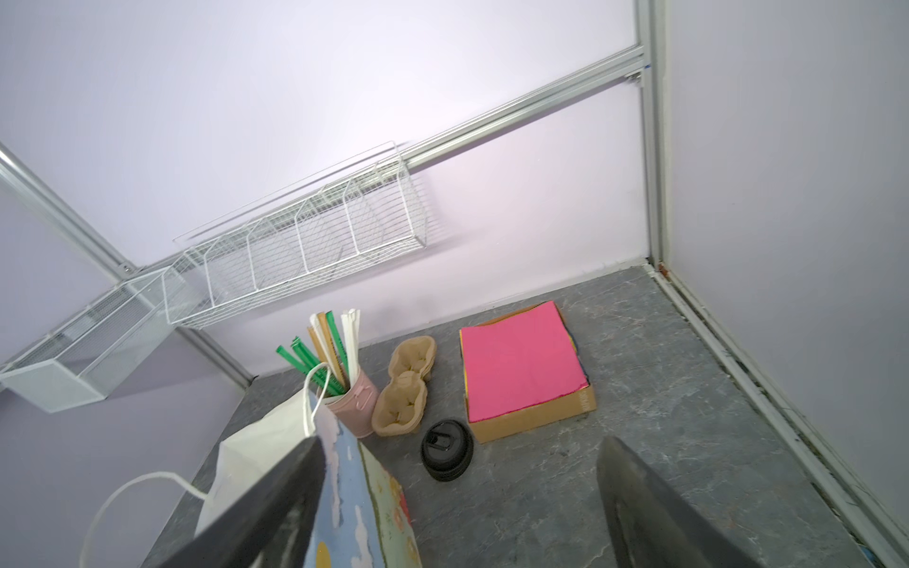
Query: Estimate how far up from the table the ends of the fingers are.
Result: About 42.3 centimeters.
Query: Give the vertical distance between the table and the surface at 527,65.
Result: About 43.6 centimeters.
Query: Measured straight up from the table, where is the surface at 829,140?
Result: About 31.5 centimeters.
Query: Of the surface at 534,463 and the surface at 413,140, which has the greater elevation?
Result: The surface at 413,140.
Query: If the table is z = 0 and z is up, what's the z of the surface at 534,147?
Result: About 30.4 centimeters.
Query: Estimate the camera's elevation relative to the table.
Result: About 51.1 centimeters.
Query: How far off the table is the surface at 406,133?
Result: About 41.9 centimeters.
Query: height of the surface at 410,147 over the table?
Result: About 39.6 centimeters.
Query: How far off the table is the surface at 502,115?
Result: About 38.5 centimeters.
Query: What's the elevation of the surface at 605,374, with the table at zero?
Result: About 0.0 centimeters.
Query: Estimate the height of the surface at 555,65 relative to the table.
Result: About 41.9 centimeters.
